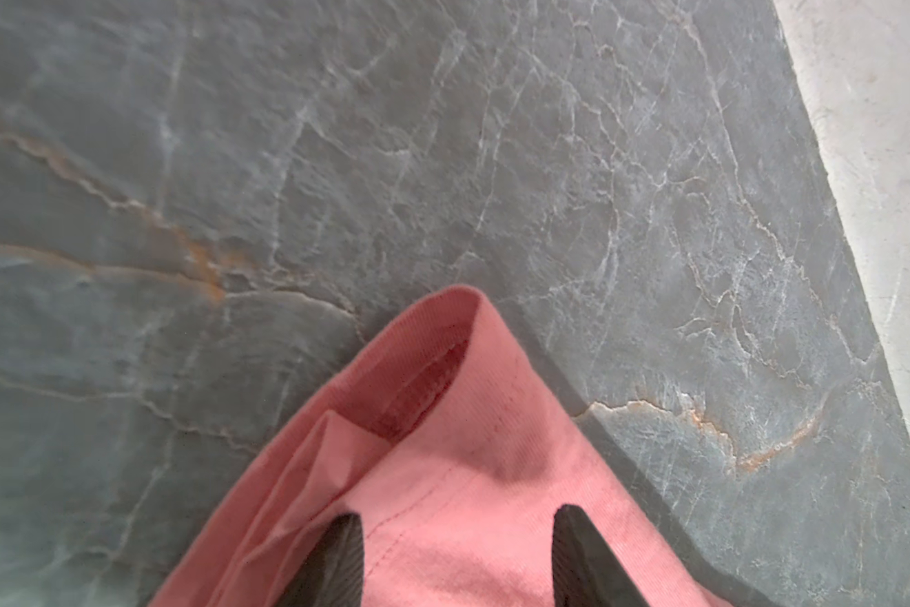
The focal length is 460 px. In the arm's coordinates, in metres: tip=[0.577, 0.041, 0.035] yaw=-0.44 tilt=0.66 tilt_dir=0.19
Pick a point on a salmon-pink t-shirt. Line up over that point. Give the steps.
Salmon-pink t-shirt: pixel (453, 499)
Spot straight below the gripper: (426, 512)
Offset right in the image ≈ 0.007 m
Offset up in the image ≈ 0.001 m
Image right, in the arm's axes = (cos(yaw), sin(yaw)) = (cos(-0.44), sin(-0.44)) = (0.905, -0.426)
Image up, in the arm's axes = (-sin(yaw), cos(yaw)) = (0.426, 0.905)
Move = offset right × image right + offset up × image up = 0.007 × (0.905, -0.426) + 0.001 × (0.426, 0.905) = (0.007, -0.002) m
Target = tip + move = (0.577, 0.041) + (0.007, -0.002) = (0.584, 0.039) m
Length of the move = √(0.007² + (-0.002)²) = 0.007 m
Already lined up (within 0.02 m)? 0.007 < 0.02, so yes
